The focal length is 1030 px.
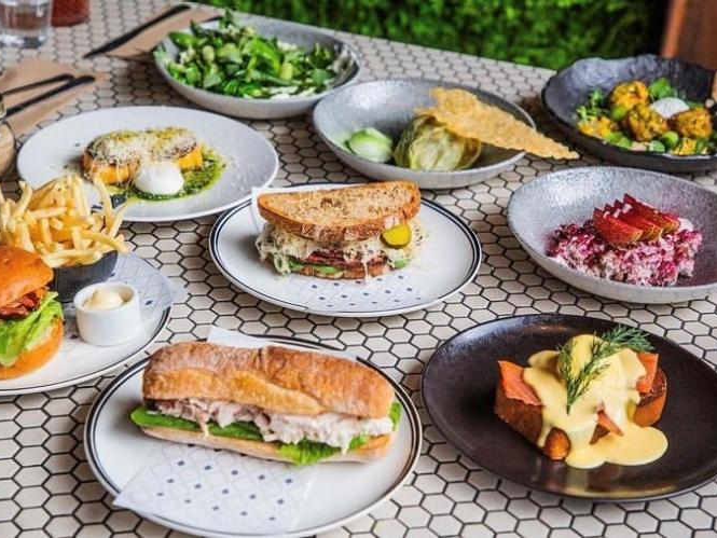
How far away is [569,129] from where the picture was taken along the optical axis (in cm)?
267

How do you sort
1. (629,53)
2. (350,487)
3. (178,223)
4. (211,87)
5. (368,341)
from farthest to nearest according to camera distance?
1. (629,53)
2. (211,87)
3. (178,223)
4. (368,341)
5. (350,487)

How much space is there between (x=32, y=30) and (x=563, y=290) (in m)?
1.87

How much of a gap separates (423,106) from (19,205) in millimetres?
1299

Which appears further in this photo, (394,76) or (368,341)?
(394,76)

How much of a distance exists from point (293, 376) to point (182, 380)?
171 millimetres

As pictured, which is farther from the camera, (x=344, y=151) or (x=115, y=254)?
(x=344, y=151)

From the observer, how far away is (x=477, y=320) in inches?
81.6

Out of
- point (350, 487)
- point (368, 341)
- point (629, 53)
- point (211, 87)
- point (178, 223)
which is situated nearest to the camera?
point (350, 487)

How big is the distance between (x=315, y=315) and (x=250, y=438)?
1.64 feet

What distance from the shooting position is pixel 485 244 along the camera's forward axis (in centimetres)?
234

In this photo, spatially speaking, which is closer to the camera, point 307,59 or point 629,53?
point 307,59

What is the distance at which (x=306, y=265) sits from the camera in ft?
6.92

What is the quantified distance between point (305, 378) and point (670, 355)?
726mm

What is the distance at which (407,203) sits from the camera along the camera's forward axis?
2.17 metres

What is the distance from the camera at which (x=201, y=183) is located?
8.09ft

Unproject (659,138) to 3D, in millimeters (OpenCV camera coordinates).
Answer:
(817, -354, 2791)

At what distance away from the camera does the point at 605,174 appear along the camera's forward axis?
2452 mm

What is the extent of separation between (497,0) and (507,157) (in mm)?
2538

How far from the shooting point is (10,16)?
3.11m

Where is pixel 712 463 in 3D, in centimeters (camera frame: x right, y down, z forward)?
(57, 31, 165)

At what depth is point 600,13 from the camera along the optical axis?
16.2 feet

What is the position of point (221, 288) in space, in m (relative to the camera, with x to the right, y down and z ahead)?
(-0.28, 0.04, 2.12)
